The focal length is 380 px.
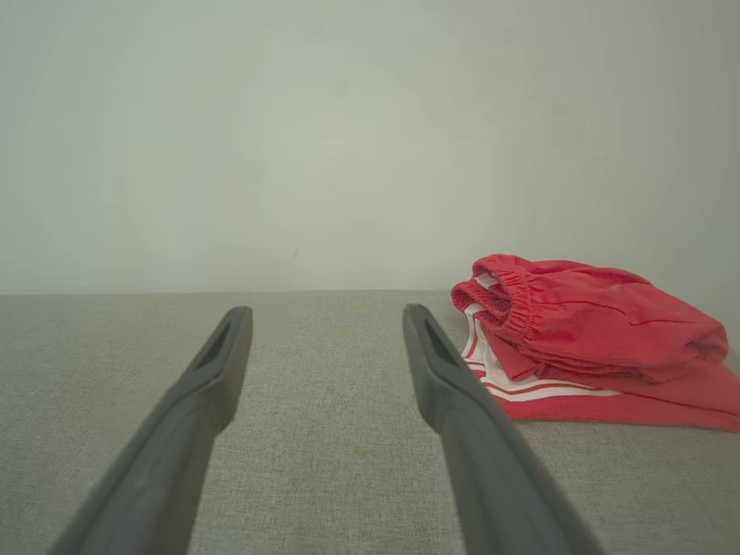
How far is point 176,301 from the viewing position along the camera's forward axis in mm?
442

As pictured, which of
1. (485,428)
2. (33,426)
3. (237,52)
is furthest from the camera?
(237,52)

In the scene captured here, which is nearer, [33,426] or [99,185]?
[33,426]

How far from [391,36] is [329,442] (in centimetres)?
51.4

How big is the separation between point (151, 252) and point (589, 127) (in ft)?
2.285

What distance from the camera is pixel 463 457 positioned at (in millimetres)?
70

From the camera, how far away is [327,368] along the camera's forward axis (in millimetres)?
309

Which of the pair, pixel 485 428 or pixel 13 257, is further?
pixel 13 257

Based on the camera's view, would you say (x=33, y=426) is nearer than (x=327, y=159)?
Yes

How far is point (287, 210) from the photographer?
0.594 meters

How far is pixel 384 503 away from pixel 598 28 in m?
0.618

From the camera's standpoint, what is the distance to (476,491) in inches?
2.52

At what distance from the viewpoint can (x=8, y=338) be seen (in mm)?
351

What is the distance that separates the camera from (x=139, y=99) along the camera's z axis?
54.1cm

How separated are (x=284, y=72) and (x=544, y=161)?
0.388 metres

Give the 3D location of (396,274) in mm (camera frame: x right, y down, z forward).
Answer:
(43, -6, 626)

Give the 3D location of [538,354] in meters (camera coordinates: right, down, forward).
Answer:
(0.122, 0.056, 0.279)

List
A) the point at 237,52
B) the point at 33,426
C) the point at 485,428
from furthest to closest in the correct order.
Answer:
the point at 237,52 → the point at 33,426 → the point at 485,428

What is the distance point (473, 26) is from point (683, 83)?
0.294m

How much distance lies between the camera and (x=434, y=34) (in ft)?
1.707

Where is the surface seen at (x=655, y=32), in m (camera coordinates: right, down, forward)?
(0.369, -0.317, 0.518)

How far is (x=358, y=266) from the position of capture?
62.2 cm

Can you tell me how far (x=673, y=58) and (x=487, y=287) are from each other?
457mm
